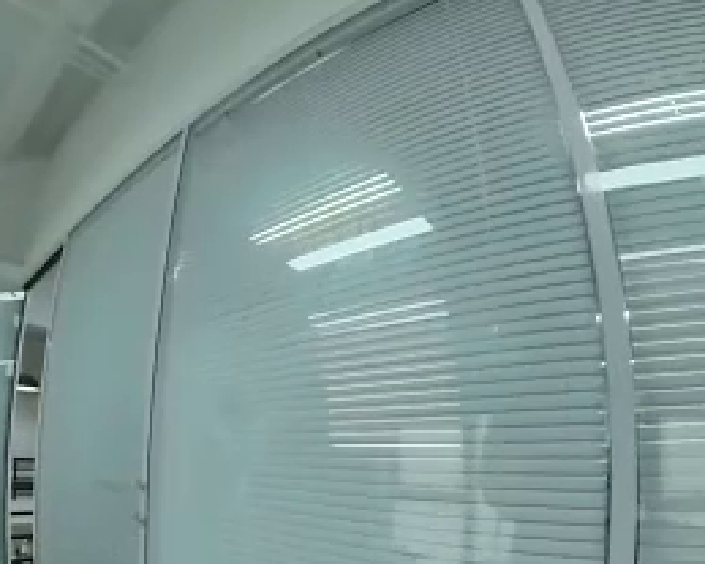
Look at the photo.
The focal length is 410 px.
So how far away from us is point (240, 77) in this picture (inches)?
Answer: 50.9
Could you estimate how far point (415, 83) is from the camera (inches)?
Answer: 35.1
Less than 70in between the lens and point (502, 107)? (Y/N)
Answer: Y
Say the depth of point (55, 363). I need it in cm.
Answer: 159.7
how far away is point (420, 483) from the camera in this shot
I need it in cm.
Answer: 57.6
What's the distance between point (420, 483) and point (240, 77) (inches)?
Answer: 50.3
